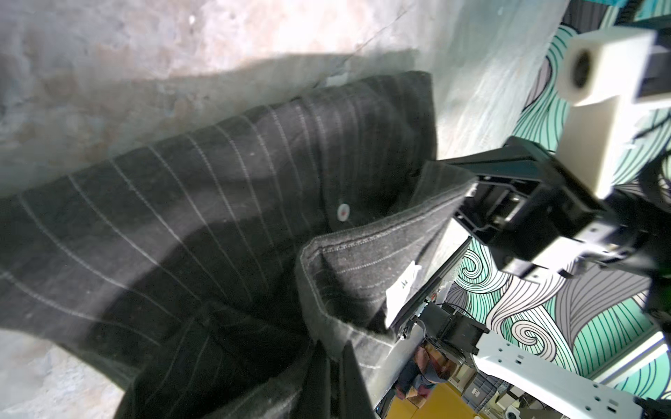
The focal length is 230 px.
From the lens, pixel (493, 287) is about 719 mm away.
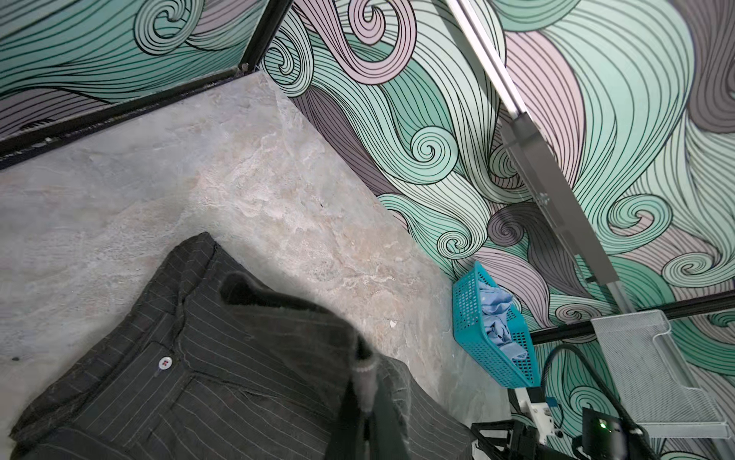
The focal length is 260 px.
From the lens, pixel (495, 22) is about 496 mm away.
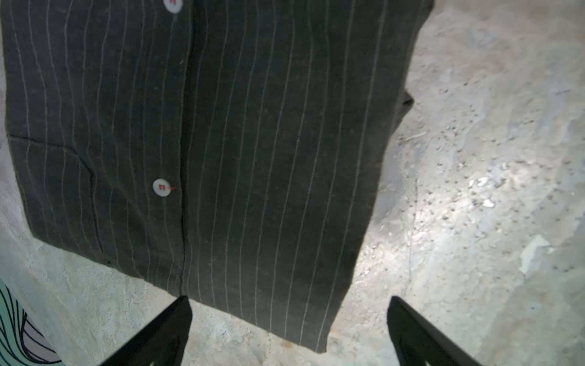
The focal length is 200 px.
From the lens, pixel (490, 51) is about 102 mm away.
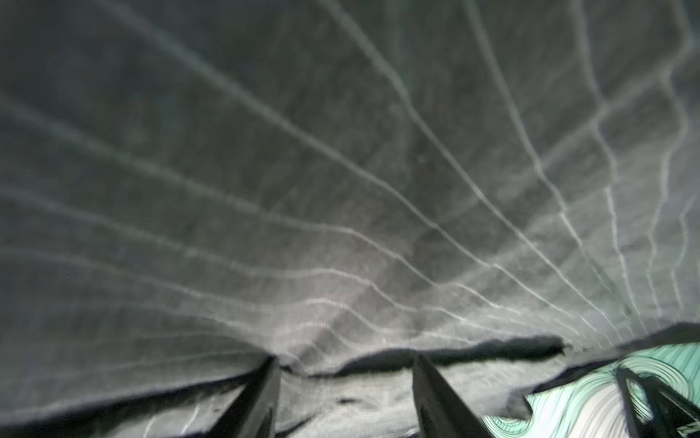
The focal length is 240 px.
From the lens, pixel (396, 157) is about 45 mm away.
